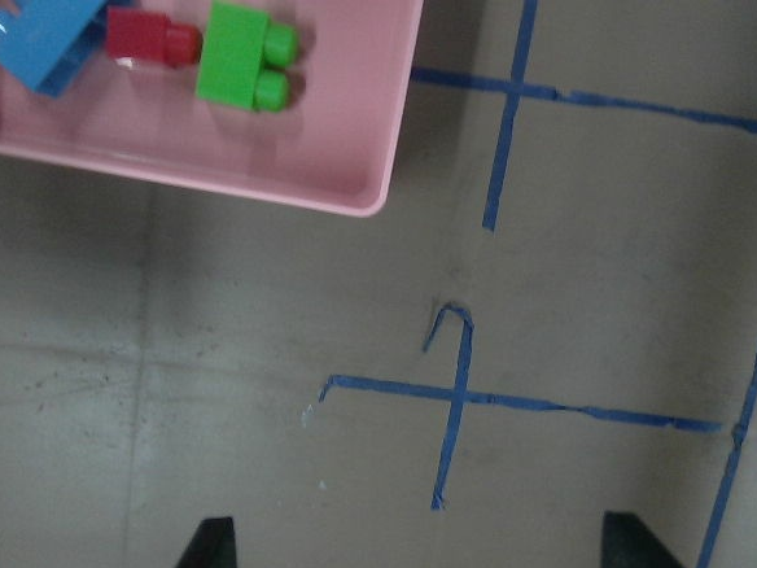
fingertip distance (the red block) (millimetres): 369
